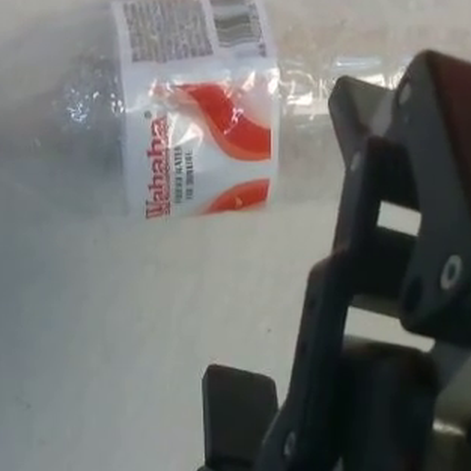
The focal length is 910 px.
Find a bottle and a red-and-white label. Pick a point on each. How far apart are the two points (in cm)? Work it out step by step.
Bottle: at (142, 110), depth ≈ 27.7 cm
Red-and-white label: at (199, 57), depth ≈ 27.7 cm
Difference across the image ≈ 2.3 cm
Depth difference = 27.7 - 27.7 = 0.0 cm
Total distance = sqrt(difference across the image^2 + depth difference^2) = sqrt(2.3^2 + 0.0^2) = 2.3 cm
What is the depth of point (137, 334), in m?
0.412
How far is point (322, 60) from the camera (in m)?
0.280
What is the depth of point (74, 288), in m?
0.390
